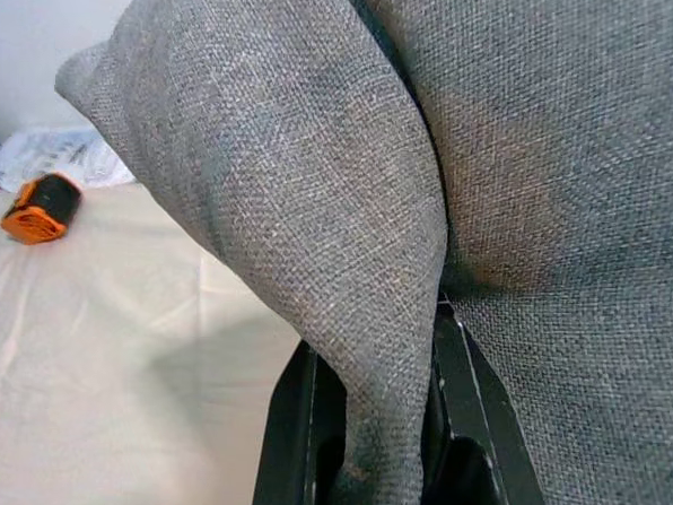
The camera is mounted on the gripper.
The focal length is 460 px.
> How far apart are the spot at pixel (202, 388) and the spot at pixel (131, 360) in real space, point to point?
9.7 cm
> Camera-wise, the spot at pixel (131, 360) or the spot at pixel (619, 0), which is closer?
the spot at pixel (619, 0)
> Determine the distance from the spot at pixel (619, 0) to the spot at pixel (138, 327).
53.1 cm
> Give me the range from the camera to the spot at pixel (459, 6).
7.0 cm
